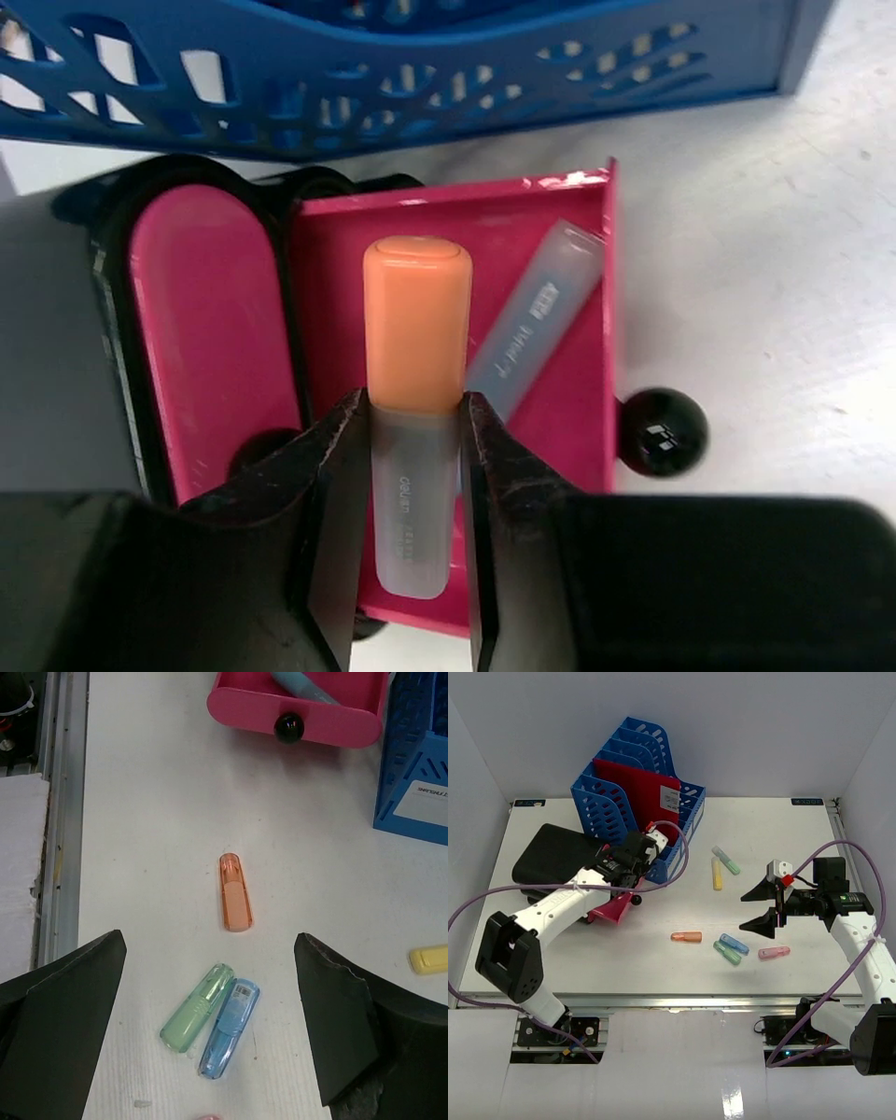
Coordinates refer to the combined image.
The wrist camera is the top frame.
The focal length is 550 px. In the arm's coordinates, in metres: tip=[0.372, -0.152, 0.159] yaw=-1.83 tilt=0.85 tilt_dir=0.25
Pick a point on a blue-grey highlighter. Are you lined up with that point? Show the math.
Blue-grey highlighter: at (539, 322)
Where the gripper would land if lowered straight down: (418, 403)
Error right in the picture ≈ 0.012 m
Error up in the picture ≈ 0.016 m
Picture right, in the arm's axes = (cos(yaw), sin(yaw)) = (cos(-1.83), sin(-1.83)) = (-0.256, -0.967)
Picture up, in the arm's axes = (-sin(yaw), cos(yaw)) = (0.967, -0.256)
Move = error right × picture right + error up × picture up = 0.012 × (-0.256, -0.967) + 0.016 × (0.967, -0.256) = (0.012, -0.016) m
New position = tip + move = (0.372, -0.152) + (0.012, -0.016) = (0.384, -0.168) m
Distance to move = √(0.012² + (-0.016)²) = 0.02000 m
Lined up (within 0.02 m)? 0.02000 ≥ 0.02, so no
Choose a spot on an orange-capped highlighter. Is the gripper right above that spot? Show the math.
Orange-capped highlighter: at (414, 322)
Where the gripper would land if lowered straight down: (418, 403)
Error right in the picture ≈ 0.012 m
Error up in the picture ≈ 0.025 m
Picture right, in the arm's axes = (cos(yaw), sin(yaw)) = (cos(-1.83), sin(-1.83)) = (-0.256, -0.967)
Picture up, in the arm's axes = (-sin(yaw), cos(yaw)) = (0.967, -0.256)
Move = error right × picture right + error up × picture up = 0.012 × (-0.256, -0.967) + 0.025 × (0.967, -0.256) = (0.021, -0.018) m
New position = tip + move = (0.372, -0.152) + (0.021, -0.018) = (0.393, -0.170) m
Distance to move = √(0.021² + (-0.018)²) = 0.028 m
Lined up (within 0.02 m)? 0.028 ≥ 0.02, so no
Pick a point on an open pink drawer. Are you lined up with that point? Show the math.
Open pink drawer: at (546, 406)
Where the gripper would land if lowered straight down: (418, 403)
Error right in the picture ≈ 0.009 m
Error up in the picture ≈ -0.021 m
Picture right, in the arm's axes = (cos(yaw), sin(yaw)) = (cos(-1.83), sin(-1.83)) = (-0.256, -0.967)
Picture up, in the arm's axes = (-sin(yaw), cos(yaw)) = (0.967, -0.256)
Move = error right × picture right + error up × picture up = 0.009 × (-0.256, -0.967) + (-0.021) × (0.967, -0.256) = (-0.023, -0.003) m
New position = tip + move = (0.372, -0.152) + (-0.023, -0.003) = (0.349, -0.155) m
Distance to move = √((-0.023)² + (-0.003)²) = 0.023 m
Lined up (within 0.02 m)? 0.023 ≥ 0.02, so no
